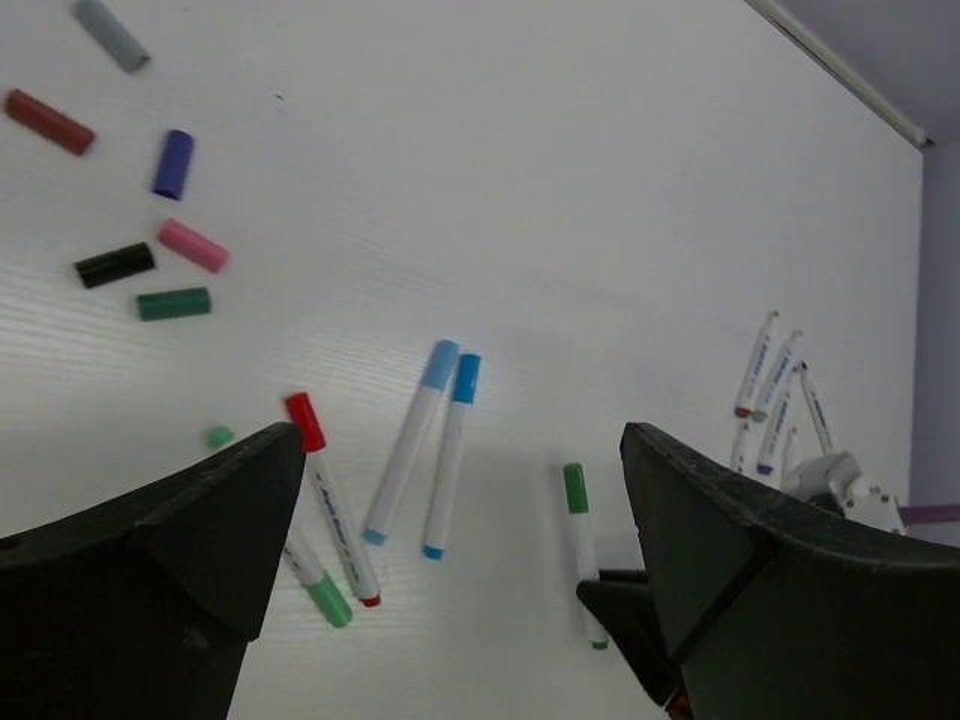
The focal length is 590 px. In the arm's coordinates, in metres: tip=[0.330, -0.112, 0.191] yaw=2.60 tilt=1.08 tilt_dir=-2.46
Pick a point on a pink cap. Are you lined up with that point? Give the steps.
Pink cap: pixel (188, 243)
Spot straight below the gripper: (282, 427)
Offset right in the image ≈ -0.048 m
Offset up in the image ≈ 0.086 m
Image right, in the arm's axes = (cos(yaw), sin(yaw)) = (cos(2.60), sin(2.60)) = (-0.857, 0.516)
Image up, in the arm's axes = (-sin(yaw), cos(yaw)) = (-0.516, -0.857)
Move = offset right · image right + offset up · image up = -0.048 · (-0.857, 0.516) + 0.086 · (-0.516, -0.857) = (-0.003, -0.098) m
Target = tip + move = (0.330, -0.112) + (-0.003, -0.098) = (0.327, -0.210) m
Distance to move = √((-0.003)² + (-0.098)²) = 0.098 m
Lined up (within 0.02 m)? 0.098 ≥ 0.02, so no
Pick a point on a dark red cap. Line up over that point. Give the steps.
Dark red cap: pixel (297, 404)
Spot straight below the gripper: (282, 427)
Offset right in the image ≈ 0.006 m
Offset up in the image ≈ 0.012 m
Image right, in the arm's axes = (cos(yaw), sin(yaw)) = (cos(2.60), sin(2.60)) = (-0.857, 0.516)
Image up, in the arm's axes = (-sin(yaw), cos(yaw)) = (-0.516, -0.857)
Move = offset right · image right + offset up · image up = 0.006 · (-0.857, 0.516) + 0.012 · (-0.516, -0.857) = (-0.011, -0.007) m
Target = tip + move = (0.330, -0.112) + (-0.011, -0.007) = (0.319, -0.119) m
Distance to move = √((-0.011)² + (-0.007)²) = 0.013 m
Lined up to begin with (within 0.02 m)? 0.013 < 0.02, so yes
